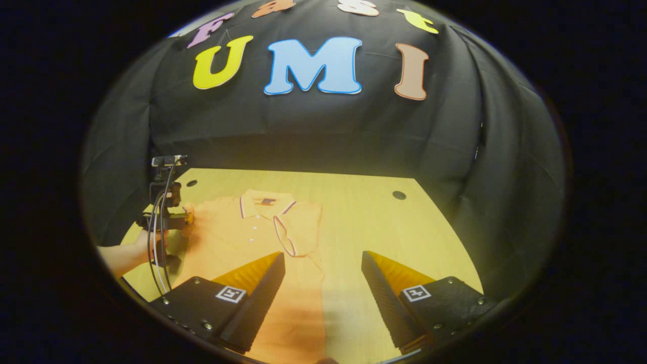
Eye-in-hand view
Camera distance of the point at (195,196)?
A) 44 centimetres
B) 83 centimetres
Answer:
A)
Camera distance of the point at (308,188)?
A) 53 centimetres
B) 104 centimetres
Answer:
A)
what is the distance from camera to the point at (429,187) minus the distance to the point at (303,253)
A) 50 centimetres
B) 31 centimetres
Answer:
B)
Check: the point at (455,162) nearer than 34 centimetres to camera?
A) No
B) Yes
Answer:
A)
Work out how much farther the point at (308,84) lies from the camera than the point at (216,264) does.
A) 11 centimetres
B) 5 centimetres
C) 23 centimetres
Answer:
C)
